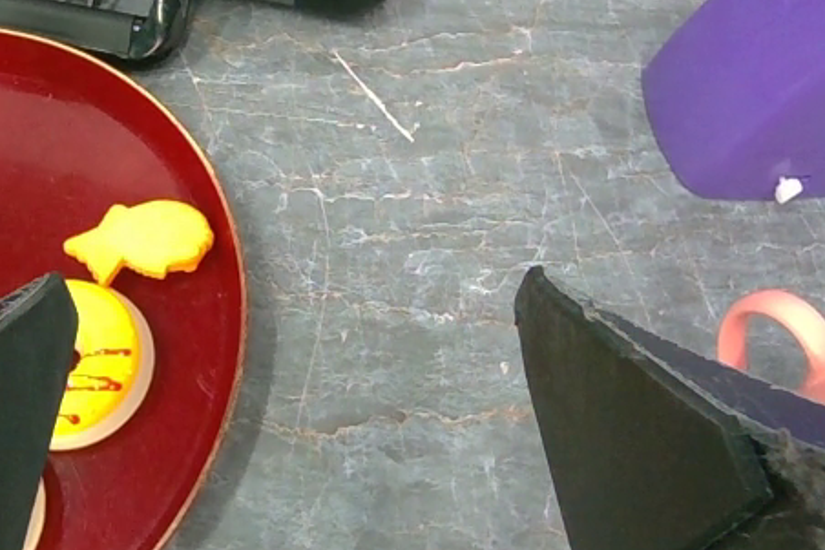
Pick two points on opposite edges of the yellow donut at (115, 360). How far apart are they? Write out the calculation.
Actual size ≈ 5.9 cm
Opposite edges: (99, 440), (114, 291)
Apparent size = √((114 - 99)² + (440 - 291)²) = 150 px
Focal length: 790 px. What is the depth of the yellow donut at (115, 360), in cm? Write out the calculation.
Depth = focal length × actual size / apparent size = 790 × 5.9 / 150 = 31.1 cm
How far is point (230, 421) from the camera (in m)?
0.333
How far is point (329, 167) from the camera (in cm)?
39.3
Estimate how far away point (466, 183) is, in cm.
39.3
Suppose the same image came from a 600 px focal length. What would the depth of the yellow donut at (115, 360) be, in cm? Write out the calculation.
Depth = focal length × actual size / apparent size = 600 × 5.9 / 150 = 23.6 cm
